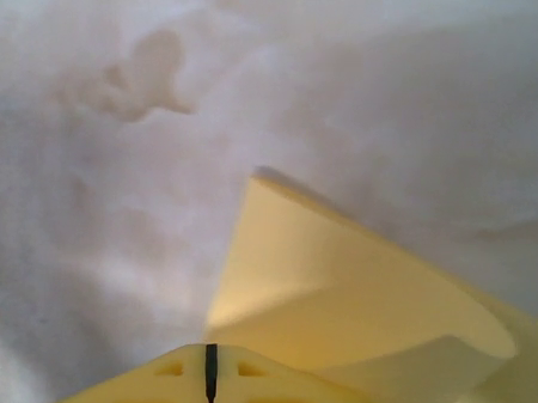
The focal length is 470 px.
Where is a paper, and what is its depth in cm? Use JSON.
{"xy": [323, 297], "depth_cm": 11.0}
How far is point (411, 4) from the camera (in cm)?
9.3
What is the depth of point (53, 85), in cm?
19.1
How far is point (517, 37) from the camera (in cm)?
8.1
